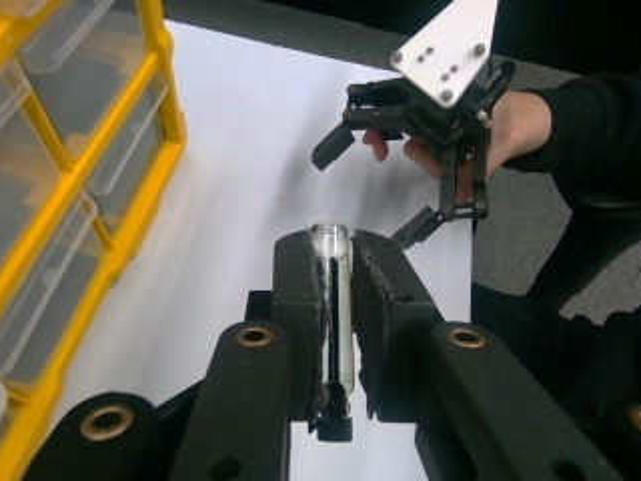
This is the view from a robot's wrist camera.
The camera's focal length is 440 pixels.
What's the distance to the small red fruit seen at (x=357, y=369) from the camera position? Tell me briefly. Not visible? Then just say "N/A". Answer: N/A
At which pixel can you see the table, and how far away, in centimetres? Not visible? Then just say "N/A". Answer: (x=371, y=185), 43.9 cm
Between the point at (x=419, y=27) and the point at (x=329, y=401), how far is it? Tell me briefly. Answer: Estimated: 157.8 cm.
